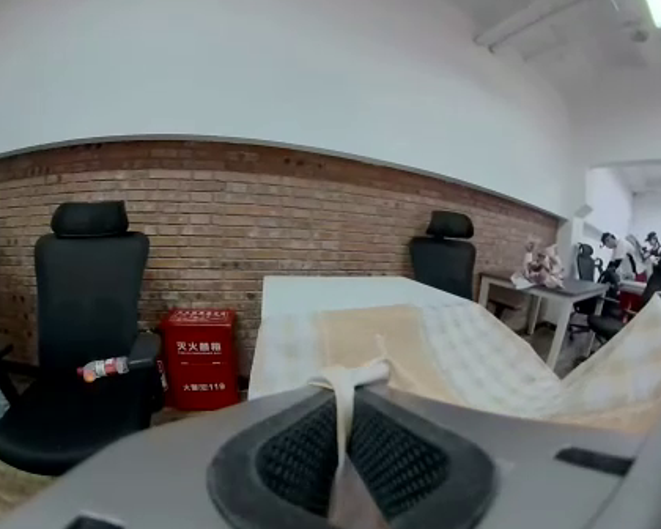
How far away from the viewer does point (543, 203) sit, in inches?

75.9 inches.

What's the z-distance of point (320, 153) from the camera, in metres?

Maybe 1.348 metres.

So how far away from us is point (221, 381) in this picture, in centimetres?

It's roughly 115.5 centimetres from the lens.

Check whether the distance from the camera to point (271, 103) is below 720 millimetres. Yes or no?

No.

